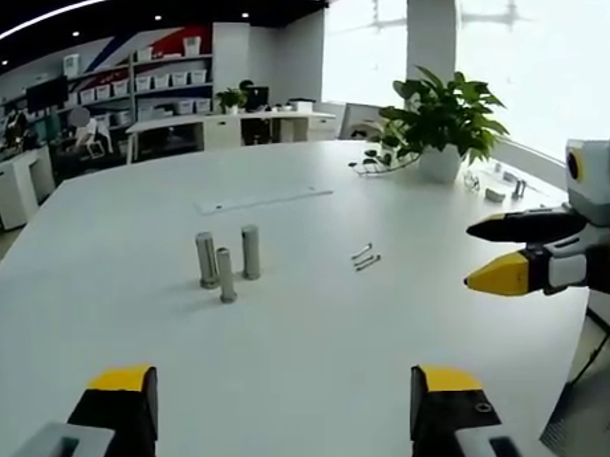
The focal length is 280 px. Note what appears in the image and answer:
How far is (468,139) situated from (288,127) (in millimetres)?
3246

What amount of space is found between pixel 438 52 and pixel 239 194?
2.76 m

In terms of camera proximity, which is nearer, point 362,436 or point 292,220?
point 362,436

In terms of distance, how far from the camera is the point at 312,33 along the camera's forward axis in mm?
4081

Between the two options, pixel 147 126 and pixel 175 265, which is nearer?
pixel 175 265

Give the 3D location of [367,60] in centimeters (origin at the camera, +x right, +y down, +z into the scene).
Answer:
(88.8, -225.5, 322.1)

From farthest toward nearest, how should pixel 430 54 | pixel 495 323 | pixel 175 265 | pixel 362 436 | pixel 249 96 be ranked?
pixel 249 96, pixel 430 54, pixel 175 265, pixel 495 323, pixel 362 436

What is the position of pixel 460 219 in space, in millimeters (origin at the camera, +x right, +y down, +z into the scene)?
(349, -25, 560)

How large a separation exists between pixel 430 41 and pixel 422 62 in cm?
26.9

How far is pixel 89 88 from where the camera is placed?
3.52 meters

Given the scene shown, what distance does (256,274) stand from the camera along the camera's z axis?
1.098 ft

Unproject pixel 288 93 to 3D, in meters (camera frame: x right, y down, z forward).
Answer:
(-0.276, -2.692, 5.129)

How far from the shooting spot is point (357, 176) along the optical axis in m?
0.77

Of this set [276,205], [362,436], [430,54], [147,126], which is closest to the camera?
[362,436]

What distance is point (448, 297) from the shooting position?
32.0 cm

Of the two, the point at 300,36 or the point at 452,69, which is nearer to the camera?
the point at 452,69

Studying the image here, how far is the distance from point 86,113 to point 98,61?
114.5 centimetres

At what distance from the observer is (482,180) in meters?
0.95

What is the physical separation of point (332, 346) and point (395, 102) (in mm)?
3382

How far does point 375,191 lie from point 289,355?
508mm

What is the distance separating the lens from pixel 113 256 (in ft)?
1.16

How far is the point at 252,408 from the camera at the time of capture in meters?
0.18

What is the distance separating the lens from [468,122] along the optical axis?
2.244 feet
